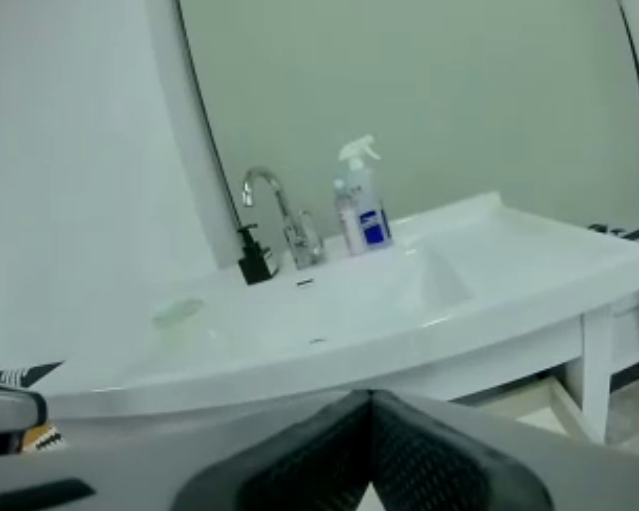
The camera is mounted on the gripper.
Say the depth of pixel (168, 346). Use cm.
Relative to the camera, pixel (168, 346) sits at a depth of 66.1 centimeters.
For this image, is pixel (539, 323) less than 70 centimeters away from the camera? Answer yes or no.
yes
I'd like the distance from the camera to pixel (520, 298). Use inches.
From the viewpoint of this photo, pixel (520, 298) is 11.2 inches away.
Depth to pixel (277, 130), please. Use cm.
Seen from the camera, pixel (277, 130) lies at a depth of 94.3 centimeters.
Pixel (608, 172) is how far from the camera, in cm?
Looking through the camera, pixel (608, 172) is about 81.3 centimeters away.
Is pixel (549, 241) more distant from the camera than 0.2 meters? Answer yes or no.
yes
